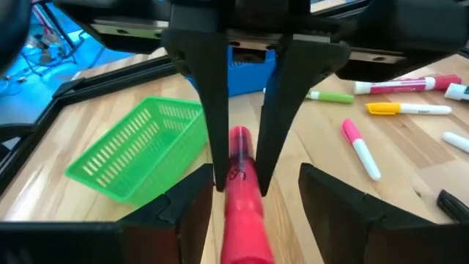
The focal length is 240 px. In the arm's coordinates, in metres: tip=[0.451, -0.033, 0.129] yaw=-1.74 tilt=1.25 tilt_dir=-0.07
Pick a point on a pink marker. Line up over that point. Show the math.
Pink marker: at (350, 132)
Where the gripper would land: (257, 175)
Gap right in the picture ≈ 0.093 m
Gap up in the picture ≈ 0.143 m
Picture right, in the arm's axes = (cos(yaw), sin(yaw)) = (cos(-1.74), sin(-1.74)) = (-0.168, -0.986)
Picture up, in the arm's axes = (-sin(yaw), cos(yaw)) = (0.986, -0.168)
Move = gap right × picture right + gap up × picture up = 0.093 × (-0.168, -0.986) + 0.143 × (0.986, -0.168) = (0.125, -0.116) m
Target = tip + move = (0.451, -0.033) + (0.125, -0.116) = (0.576, -0.149) m
Length of the move = √(0.125² + (-0.116)²) = 0.171 m
Lined up before moving (within 0.02 m)? 0.171 ≥ 0.02, so no
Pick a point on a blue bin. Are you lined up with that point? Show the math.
Blue bin: at (248, 74)
Where the gripper would land: (257, 175)
Gap right in the picture ≈ -0.015 m
Gap up in the picture ≈ 0.273 m
Picture right, in the arm's axes = (cos(yaw), sin(yaw)) = (cos(-1.74), sin(-1.74)) = (-0.168, -0.986)
Picture up, in the arm's axes = (-sin(yaw), cos(yaw)) = (0.986, -0.168)
Move = gap right × picture right + gap up × picture up = -0.015 × (-0.168, -0.986) + 0.273 × (0.986, -0.168) = (0.272, -0.031) m
Target = tip + move = (0.451, -0.033) + (0.272, -0.031) = (0.723, -0.064) m
Length of the move = √(0.272² + (-0.031)²) = 0.274 m
Lined up (within 0.02 m)? 0.274 ≥ 0.02, so no
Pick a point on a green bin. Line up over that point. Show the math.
Green bin: at (134, 163)
Where the gripper would land: (257, 175)
Gap right in the picture ≈ -0.194 m
Gap up in the picture ≈ 0.160 m
Picture right, in the arm's axes = (cos(yaw), sin(yaw)) = (cos(-1.74), sin(-1.74)) = (-0.168, -0.986)
Picture up, in the arm's axes = (-sin(yaw), cos(yaw)) = (0.986, -0.168)
Move = gap right × picture right + gap up × picture up = -0.194 × (-0.168, -0.986) + 0.160 × (0.986, -0.168) = (0.190, 0.164) m
Target = tip + move = (0.451, -0.033) + (0.190, 0.164) = (0.641, 0.131) m
Length of the move = √(0.190² + 0.164²) = 0.251 m
Lined up before moving (within 0.02 m)? 0.251 ≥ 0.02, so no
